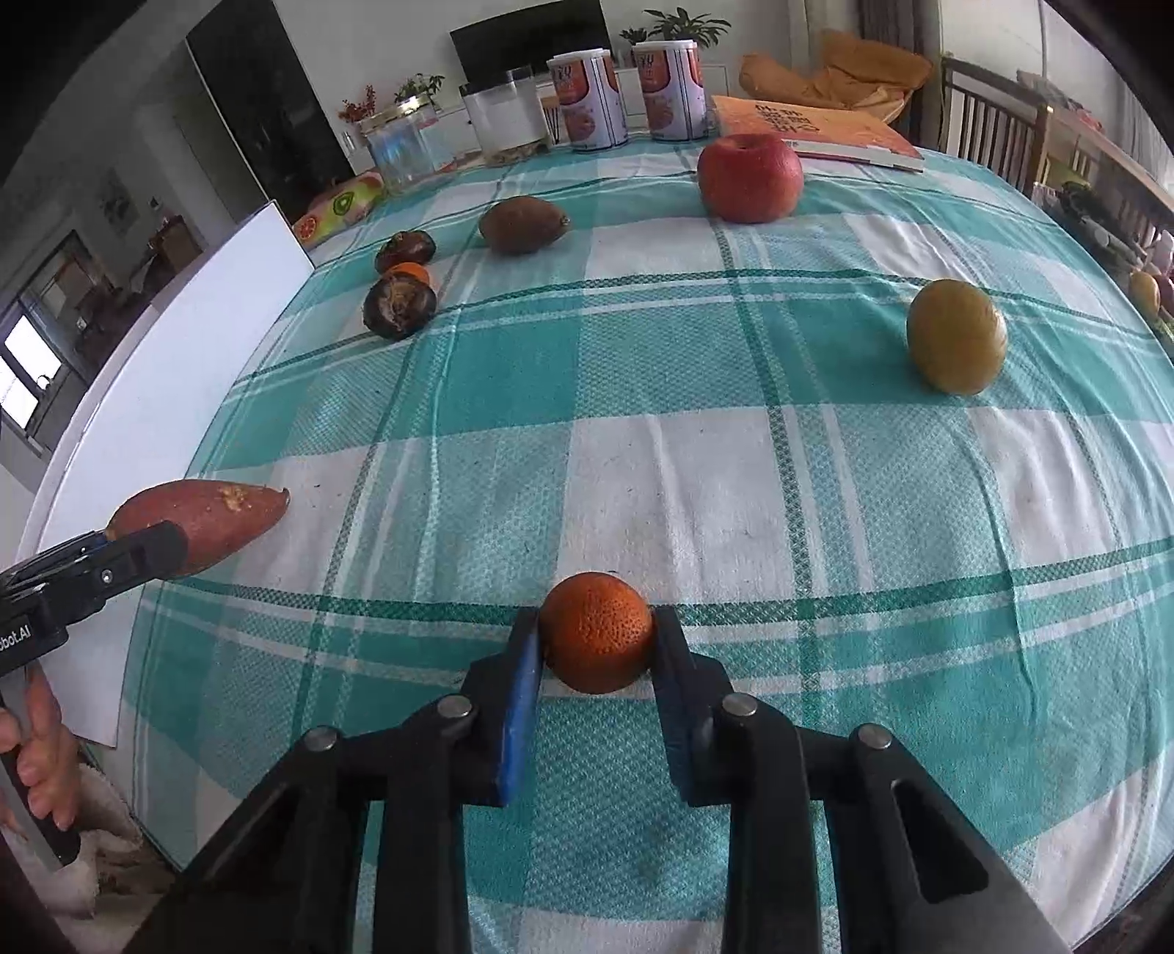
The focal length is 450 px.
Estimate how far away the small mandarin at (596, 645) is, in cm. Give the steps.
Actual span: about 3.2 cm
Opposite edges: (596, 572), (596, 694)
Span in pixels = 694 - 572 = 122 px
Depth = focal length * actual span / span in pixels = 450 * 3.2 / 122 = 11.8 cm
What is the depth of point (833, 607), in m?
0.12
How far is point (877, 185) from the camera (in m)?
0.25
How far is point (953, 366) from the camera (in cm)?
12.9
